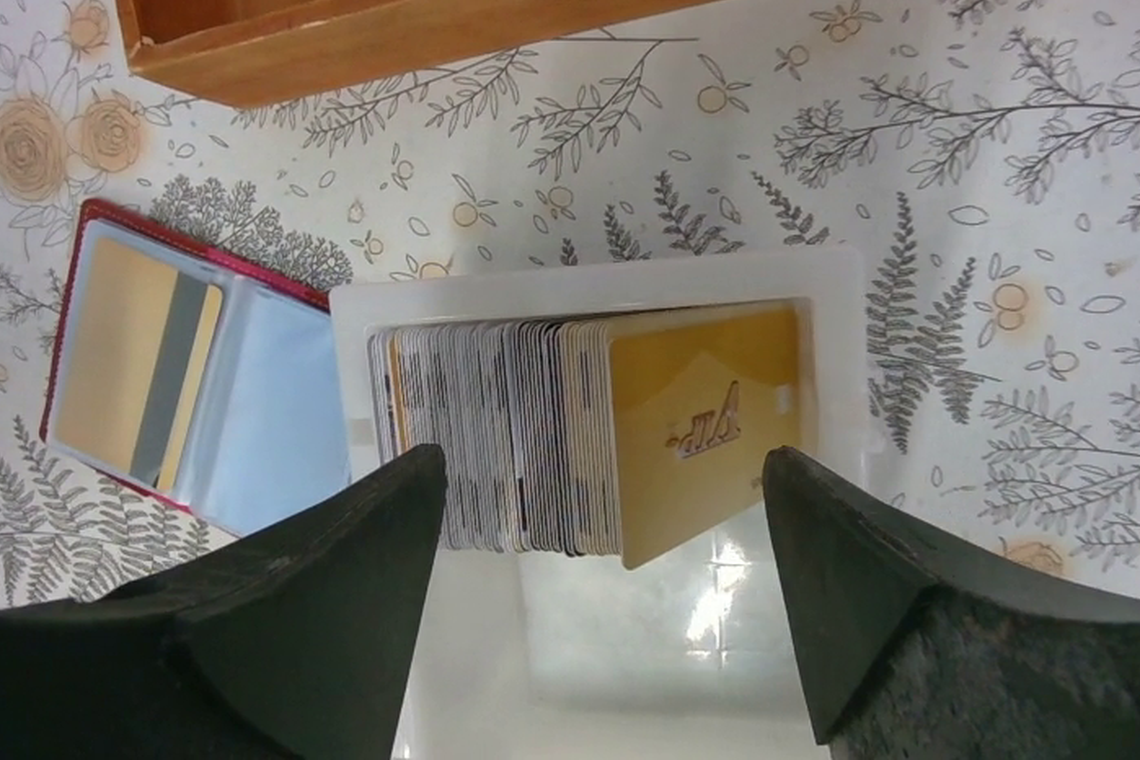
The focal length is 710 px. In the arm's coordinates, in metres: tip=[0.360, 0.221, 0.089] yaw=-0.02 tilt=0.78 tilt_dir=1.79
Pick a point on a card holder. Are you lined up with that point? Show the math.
Card holder: at (194, 393)
Going straight down, the gripper lands at: (611, 454)
Gap right in the picture ≈ -0.174 m
Gap up in the picture ≈ -0.001 m
Picture right, in the arm's axes = (cos(yaw), sin(yaw)) = (cos(-0.02), sin(-0.02)) = (1.000, -0.020)
Picture up, in the arm's axes = (-sin(yaw), cos(yaw)) = (0.020, 1.000)
Move = gap right · picture right + gap up · picture up = -0.174 · (1.000, -0.020) + (-0.001) · (0.020, 1.000) = (-0.174, 0.002) m
Goal = tip + move = (0.360, 0.221) + (-0.174, 0.002) = (0.186, 0.223) m
Distance to move = √((-0.174)² + 0.002²) = 0.174 m
Lined up (within 0.02 m)? 0.174 ≥ 0.02, so no
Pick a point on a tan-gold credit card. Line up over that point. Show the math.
Tan-gold credit card: at (141, 331)
Going straight down, the gripper lands at: (611, 454)
Gap right in the picture ≈ -0.194 m
Gap up in the picture ≈ 0.022 m
Picture right, in the arm's axes = (cos(yaw), sin(yaw)) = (cos(-0.02), sin(-0.02)) = (1.000, -0.020)
Picture up, in the arm's axes = (-sin(yaw), cos(yaw)) = (0.020, 1.000)
Move = gap right · picture right + gap up · picture up = -0.194 · (1.000, -0.020) + 0.022 · (0.020, 1.000) = (-0.194, 0.026) m
Goal = tip + move = (0.360, 0.221) + (-0.194, 0.026) = (0.166, 0.247) m
Distance to move = √((-0.194)² + 0.026²) = 0.196 m
Lined up before the move (within 0.02 m)? 0.196 ≥ 0.02, so no
